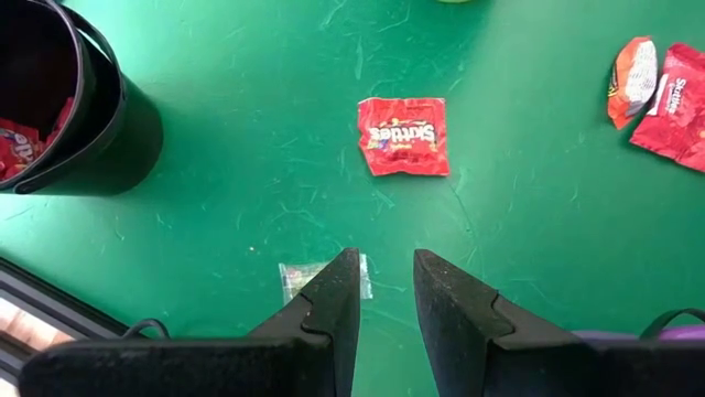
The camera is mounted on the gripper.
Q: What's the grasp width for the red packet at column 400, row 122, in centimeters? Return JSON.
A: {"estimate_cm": 7.6}
